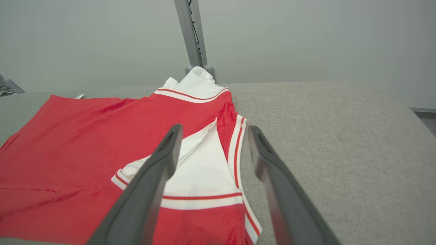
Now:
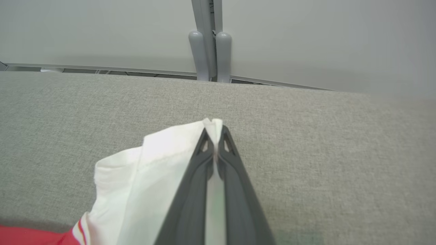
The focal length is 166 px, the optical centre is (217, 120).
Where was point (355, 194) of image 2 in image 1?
[266, 113]
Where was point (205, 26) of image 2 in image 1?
[196, 64]
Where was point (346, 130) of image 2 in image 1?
[266, 92]
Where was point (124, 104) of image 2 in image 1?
[150, 93]
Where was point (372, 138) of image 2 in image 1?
[280, 93]
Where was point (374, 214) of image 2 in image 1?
[276, 119]
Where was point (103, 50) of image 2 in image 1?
[126, 85]
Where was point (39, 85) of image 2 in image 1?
[98, 90]
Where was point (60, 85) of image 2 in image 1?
[112, 89]
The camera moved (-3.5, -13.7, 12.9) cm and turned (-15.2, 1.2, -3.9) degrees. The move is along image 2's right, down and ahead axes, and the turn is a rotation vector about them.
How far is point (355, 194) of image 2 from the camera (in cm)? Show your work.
Match in image 1: (266, 113)
Lens distortion: too large to triangulate
Estimated depth ≈ 13.0 cm
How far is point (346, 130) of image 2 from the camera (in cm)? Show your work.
Match in image 1: (266, 92)
Lens distortion: small
Corrected for the turn = (266, 92) rotated by (15.2, -1.2, 3.9) degrees = (270, 47)
Disparity in y = 47 - 130 = -83 px
Pixels from centre = 47 - 120 = -73 px
Depth = (focal length × move down - pixels from centre × move ahead) / disparity = (166 × (-13.7) - (-73) × 12.9) / (-83) = (-2274.2 - (-941.7)) / (-83) = -1332.5 / (-83) = 16.1 cm
